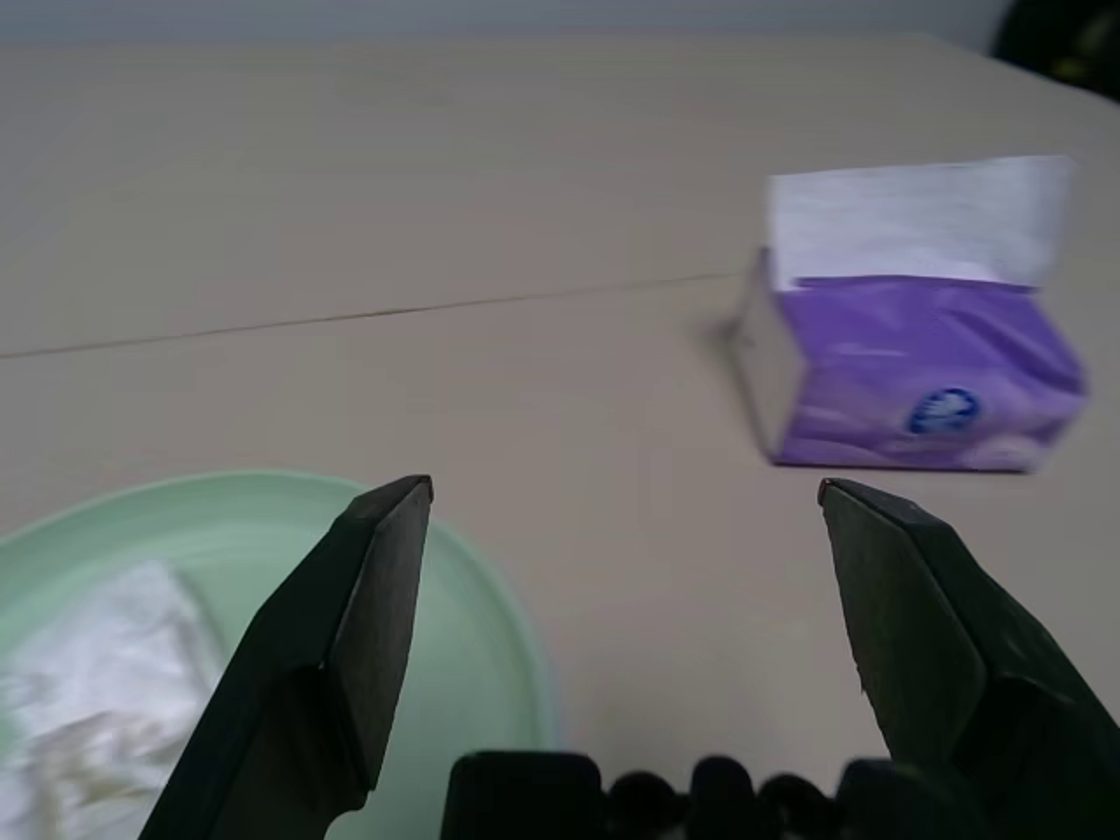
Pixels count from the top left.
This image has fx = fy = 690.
Operator: How much is the width of the white tissue near (x=982, y=219)?
Options: 2.2 centimetres | 4.4 centimetres
Robot: 4.4 centimetres
Operator: In the real world, how long is the white tissue near (x=982, y=219)?
Options: 8.0 centimetres | 3.8 centimetres | 5.5 centimetres | 11.6 centimetres
Robot: 11.6 centimetres
Operator: Pick the nearer of the pale green plate and the white tissue near (x=982, y=219).
Options: the pale green plate | the white tissue
Robot: the pale green plate
